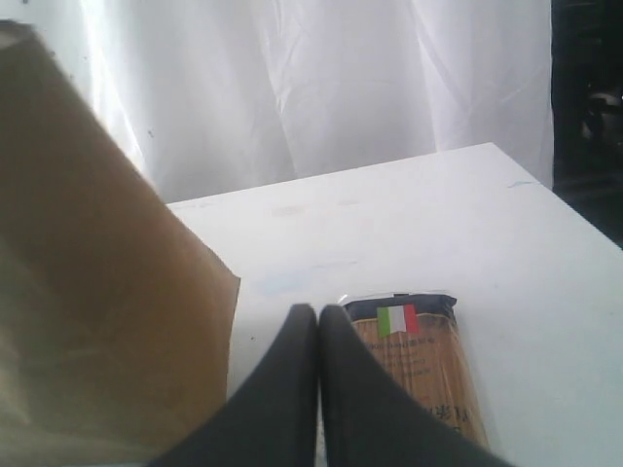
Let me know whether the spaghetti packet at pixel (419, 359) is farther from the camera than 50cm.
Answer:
Nope.
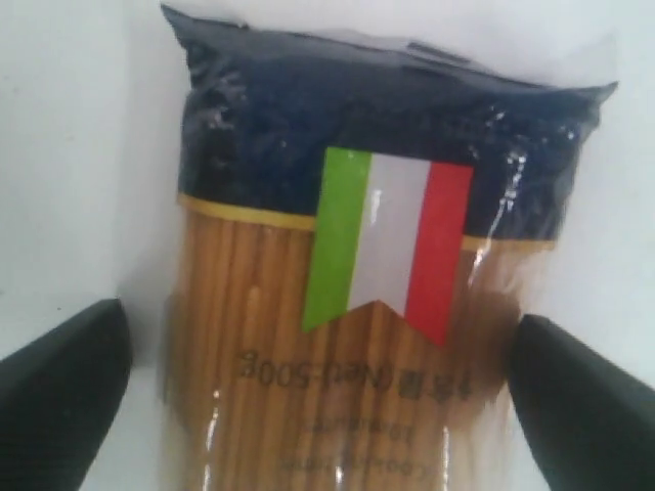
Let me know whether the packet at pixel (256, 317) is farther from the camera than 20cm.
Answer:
Nope.
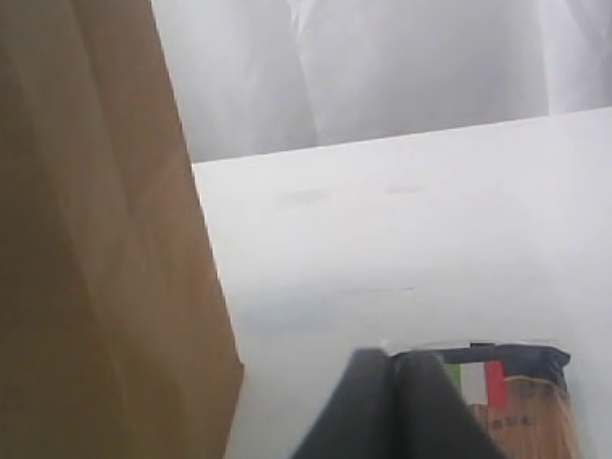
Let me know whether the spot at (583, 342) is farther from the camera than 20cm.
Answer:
Yep.
